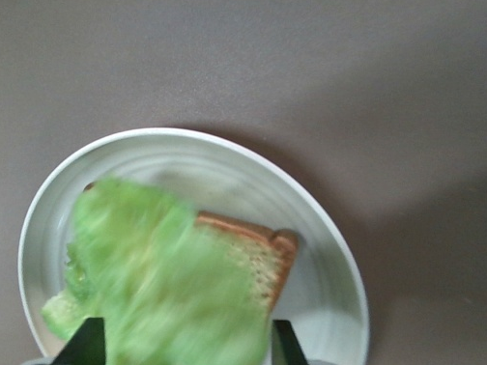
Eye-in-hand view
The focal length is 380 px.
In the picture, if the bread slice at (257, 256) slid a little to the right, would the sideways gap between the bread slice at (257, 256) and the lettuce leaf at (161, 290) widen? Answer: Yes.
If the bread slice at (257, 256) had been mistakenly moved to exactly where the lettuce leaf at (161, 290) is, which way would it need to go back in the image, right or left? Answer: Right.
